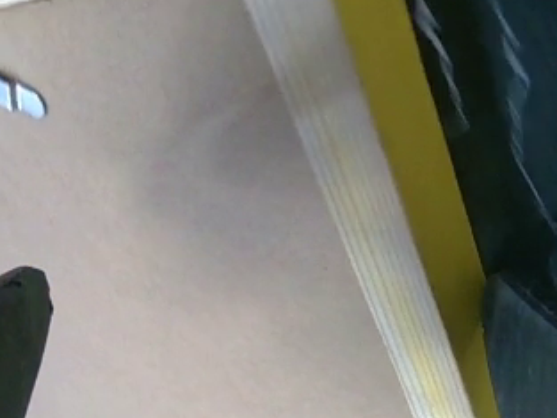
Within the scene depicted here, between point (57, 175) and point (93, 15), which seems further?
point (57, 175)

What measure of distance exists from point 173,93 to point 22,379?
0.06 metres

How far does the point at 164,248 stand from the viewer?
0.620 ft

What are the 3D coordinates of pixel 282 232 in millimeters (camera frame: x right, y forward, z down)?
(1, 161, 5)

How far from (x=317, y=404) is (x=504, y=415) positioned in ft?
0.24

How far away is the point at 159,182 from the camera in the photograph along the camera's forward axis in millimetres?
173

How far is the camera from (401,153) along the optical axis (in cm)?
12.7

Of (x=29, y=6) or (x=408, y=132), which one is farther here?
(x=29, y=6)

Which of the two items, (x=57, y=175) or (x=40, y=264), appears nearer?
(x=57, y=175)

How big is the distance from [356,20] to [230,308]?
94 mm

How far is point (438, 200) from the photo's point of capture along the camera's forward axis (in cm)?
13.6

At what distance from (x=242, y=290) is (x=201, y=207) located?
2.5 centimetres

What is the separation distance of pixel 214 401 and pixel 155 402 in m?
0.03

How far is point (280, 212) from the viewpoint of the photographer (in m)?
0.16

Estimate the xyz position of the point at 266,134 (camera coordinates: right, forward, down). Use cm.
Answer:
(-0.2, 14.5, -1.4)

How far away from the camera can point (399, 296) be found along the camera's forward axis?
14.2 centimetres

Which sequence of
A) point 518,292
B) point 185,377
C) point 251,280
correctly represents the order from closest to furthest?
1. point 518,292
2. point 251,280
3. point 185,377

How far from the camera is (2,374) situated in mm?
128

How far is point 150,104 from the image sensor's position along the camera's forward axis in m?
0.16

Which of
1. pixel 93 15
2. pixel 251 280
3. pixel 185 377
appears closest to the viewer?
pixel 93 15

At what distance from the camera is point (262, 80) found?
13.8 cm

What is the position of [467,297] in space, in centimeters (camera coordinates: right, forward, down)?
(3.6, 14.6, 1.7)

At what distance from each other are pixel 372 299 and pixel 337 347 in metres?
0.03
